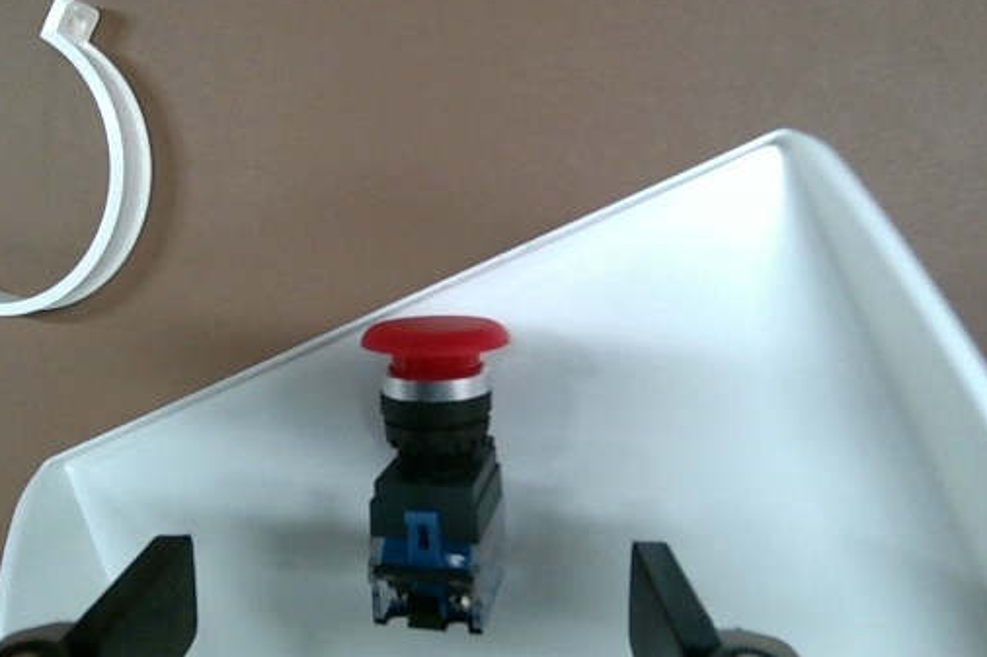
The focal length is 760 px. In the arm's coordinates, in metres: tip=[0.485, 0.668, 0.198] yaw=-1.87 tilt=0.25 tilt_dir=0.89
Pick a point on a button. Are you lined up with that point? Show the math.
Button: at (432, 461)
Spot straight below the gripper: (455, 515)
Gap right in the picture ≈ -0.009 m
Gap up in the picture ≈ 0.012 m
Picture right, in the arm's axes = (cos(yaw), sin(yaw)) = (cos(-1.87), sin(-1.87)) = (-0.295, -0.956)
Picture up, in the arm's axes = (-sin(yaw), cos(yaw)) = (0.956, -0.295)
Move = gap right × picture right + gap up × picture up = -0.009 × (-0.295, -0.956) + 0.012 × (0.956, -0.295) = (0.014, 0.005) m
Goal = tip + move = (0.485, 0.668) + (0.014, 0.005) = (0.499, 0.673) m
Distance to move = √(0.014² + 0.005²) = 0.015 m
Lined up (within 0.02 m)? 0.015 < 0.02, so yes
